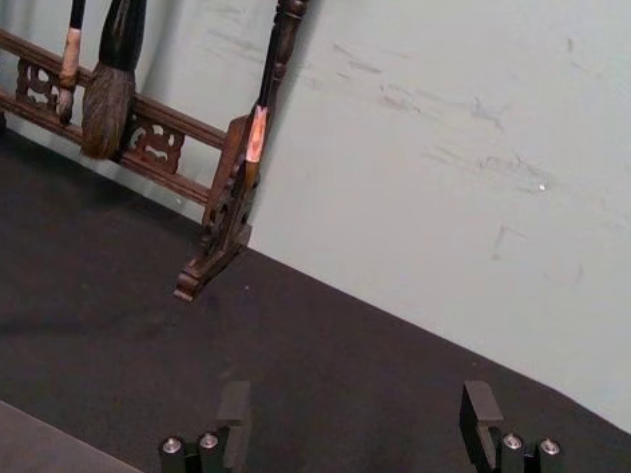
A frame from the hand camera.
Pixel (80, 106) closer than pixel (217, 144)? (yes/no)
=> no
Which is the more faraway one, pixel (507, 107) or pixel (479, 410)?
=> pixel (507, 107)
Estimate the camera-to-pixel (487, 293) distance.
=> 40.0 cm
